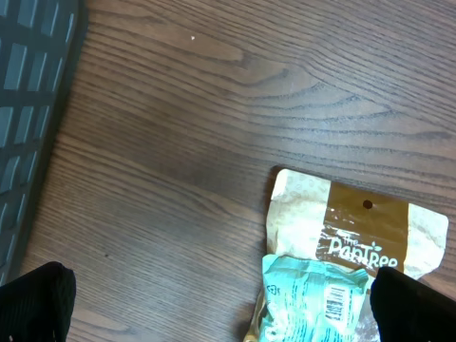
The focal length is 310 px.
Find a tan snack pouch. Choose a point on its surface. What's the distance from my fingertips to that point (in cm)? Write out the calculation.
Where the fingertips would meet: pixel (215, 281), depth ≈ 9.5 cm
Tan snack pouch: pixel (341, 224), depth ≈ 24.4 cm
Forward = object depth - fingertip depth = 24.4 - 9.5 = 14.9 cm
Right of the fingertips ≈ 9.8 cm
Down from the fingertips ≈ 0.8 cm
Distance = √(forward² + right² + down²) = √(14.9² + 9.8² + 0.8²) = 17.9 cm
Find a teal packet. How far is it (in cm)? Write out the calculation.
Location: (315, 294)
Edges: (265, 298), (362, 302)
Span in pixels = √((362 - 265)² + (302 - 298)²) = 97 px
Physical span ≈ 7.4 cm
Depth = focal length · physical span / span in pixels = 310 · 7.4 / 97 = 23.6 cm
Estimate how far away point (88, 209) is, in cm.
29.0
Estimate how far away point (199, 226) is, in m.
0.29
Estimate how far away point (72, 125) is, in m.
0.28
